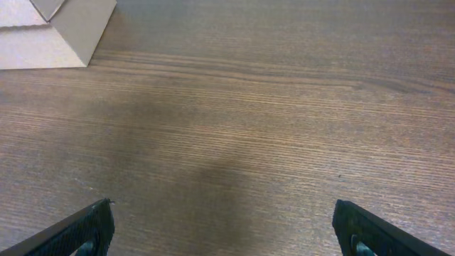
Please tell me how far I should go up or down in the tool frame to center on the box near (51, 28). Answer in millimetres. 66 mm up.
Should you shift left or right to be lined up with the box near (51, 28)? Left.
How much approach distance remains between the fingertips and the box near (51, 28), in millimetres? 178 mm.
